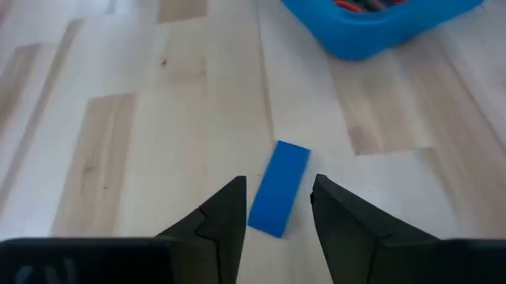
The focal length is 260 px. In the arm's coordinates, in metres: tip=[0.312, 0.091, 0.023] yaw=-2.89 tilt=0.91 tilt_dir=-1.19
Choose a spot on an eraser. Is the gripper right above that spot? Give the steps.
Eraser: pixel (279, 188)
Where the gripper would land: (284, 205)
Offset right in the picture ≈ -0.003 m
Offset up in the picture ≈ 0.009 m
Picture right, in the arm's axes = (cos(yaw), sin(yaw)) = (cos(-2.89), sin(-2.89)) = (-0.969, -0.249)
Picture up, in the arm's axes = (-sin(yaw), cos(yaw)) = (0.249, -0.969)
Move = offset right × picture right + offset up × picture up = -0.003 × (-0.969, -0.249) + 0.009 × (0.249, -0.969) = (0.005, -0.008) m
Target = tip + move = (0.312, 0.091) + (0.005, -0.008) = (0.317, 0.083) m
Distance to move = √(0.005² + (-0.008)²) = 0.009 m
Lined up (within 0.02 m)? 0.009 < 0.02, so yes
